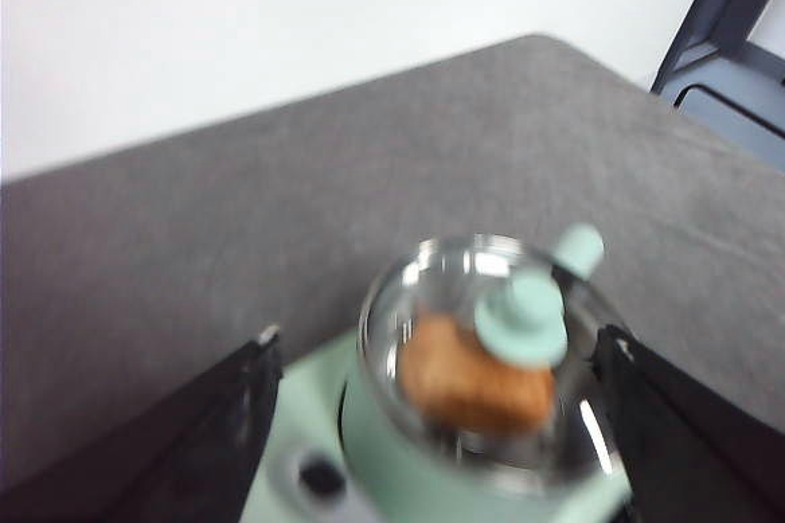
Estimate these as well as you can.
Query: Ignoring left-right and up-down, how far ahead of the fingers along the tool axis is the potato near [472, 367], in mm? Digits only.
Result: 165
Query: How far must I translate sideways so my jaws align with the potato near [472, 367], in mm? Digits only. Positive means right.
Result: 16
